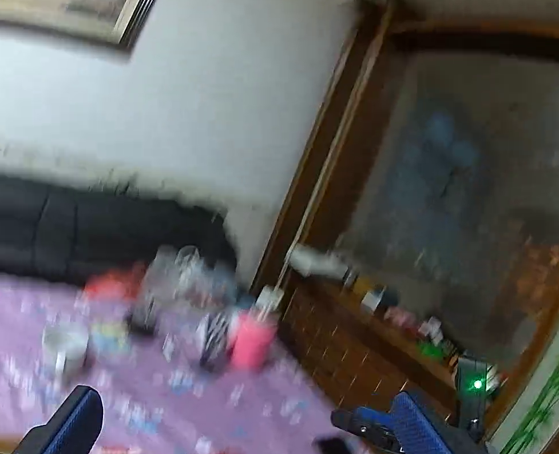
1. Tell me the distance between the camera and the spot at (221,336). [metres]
0.71 metres
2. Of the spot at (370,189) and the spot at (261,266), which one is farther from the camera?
the spot at (261,266)
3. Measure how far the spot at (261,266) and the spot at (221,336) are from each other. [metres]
1.36 metres
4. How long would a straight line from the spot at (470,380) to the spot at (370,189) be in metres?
1.60 metres
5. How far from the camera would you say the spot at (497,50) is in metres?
1.24 metres
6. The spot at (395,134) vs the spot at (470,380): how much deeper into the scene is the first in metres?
1.46 metres
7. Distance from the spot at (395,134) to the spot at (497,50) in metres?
0.72 metres
